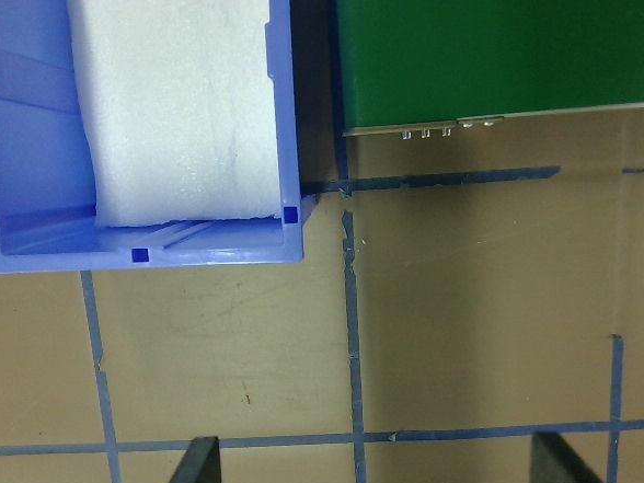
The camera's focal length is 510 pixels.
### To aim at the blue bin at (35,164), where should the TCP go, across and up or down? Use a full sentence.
The alignment correction needed for the blue bin at (35,164) in the gripper frame is 220 mm left and 105 mm up.

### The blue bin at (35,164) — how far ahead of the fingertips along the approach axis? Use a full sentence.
Moving straight along its axis, the tool tip reaches the level of the blue bin at (35,164) after 204 mm.

